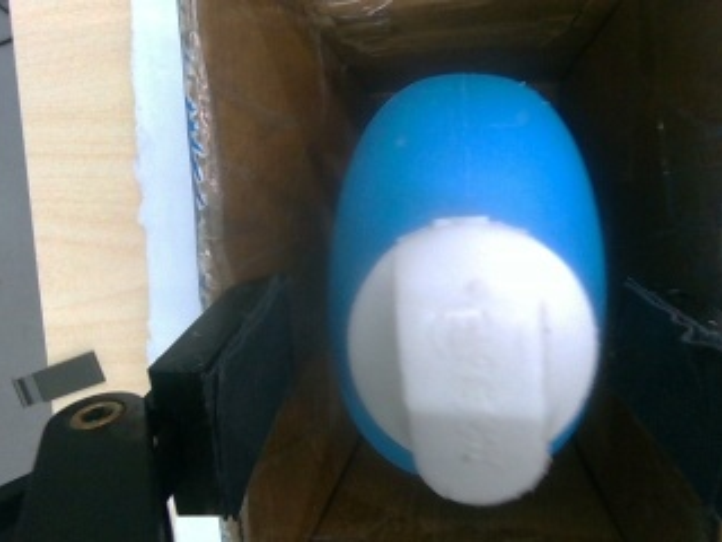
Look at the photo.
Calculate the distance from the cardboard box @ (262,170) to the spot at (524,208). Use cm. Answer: About 7.0 centimetres
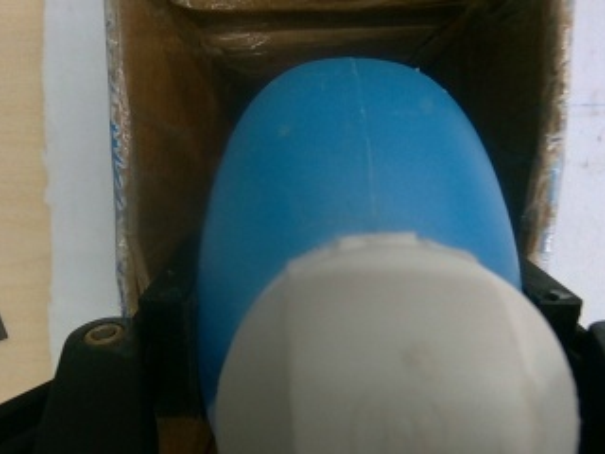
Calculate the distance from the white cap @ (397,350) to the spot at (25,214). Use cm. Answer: About 30.2 centimetres
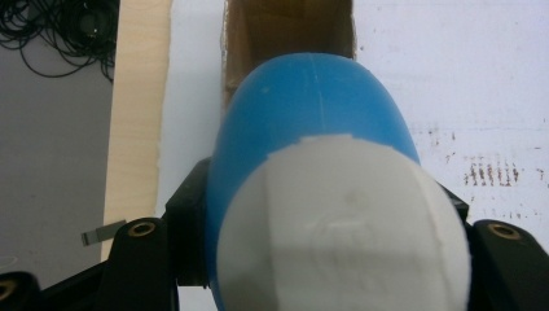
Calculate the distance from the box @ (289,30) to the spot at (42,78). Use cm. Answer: About 125.0 centimetres
